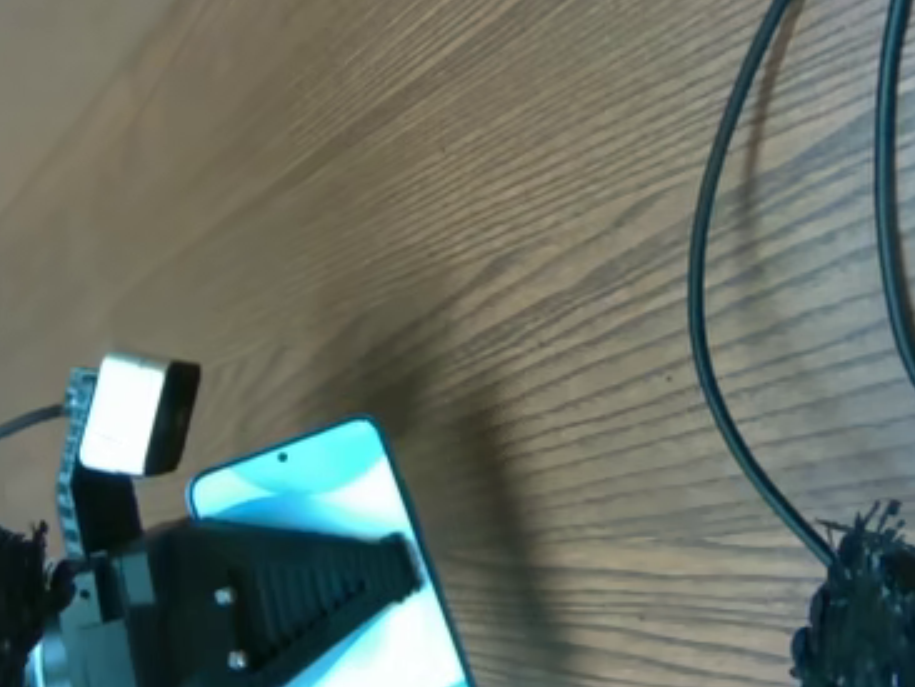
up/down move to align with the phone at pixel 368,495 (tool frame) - 121 mm down
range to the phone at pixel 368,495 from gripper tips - 200 mm
